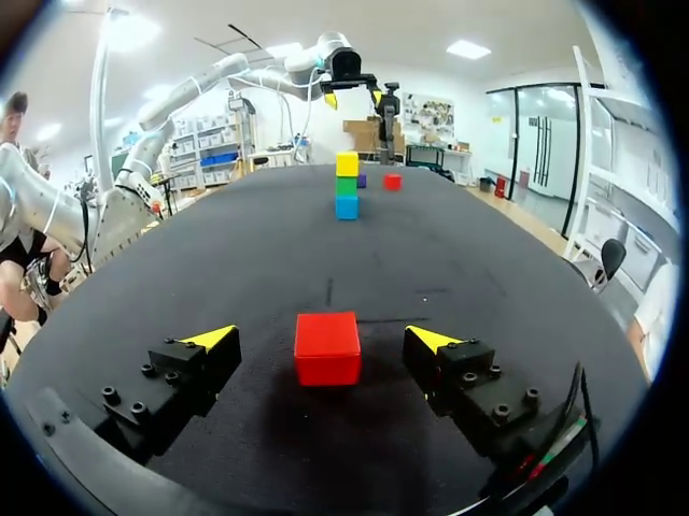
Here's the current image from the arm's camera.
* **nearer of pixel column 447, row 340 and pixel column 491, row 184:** Pixel column 447, row 340.
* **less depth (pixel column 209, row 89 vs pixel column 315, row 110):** Pixel column 209, row 89.
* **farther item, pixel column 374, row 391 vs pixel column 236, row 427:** Pixel column 374, row 391.
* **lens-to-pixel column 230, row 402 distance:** 0.092 m.
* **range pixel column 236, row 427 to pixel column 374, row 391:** 0.074 m.
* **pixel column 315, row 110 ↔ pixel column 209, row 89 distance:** 3.836 m.
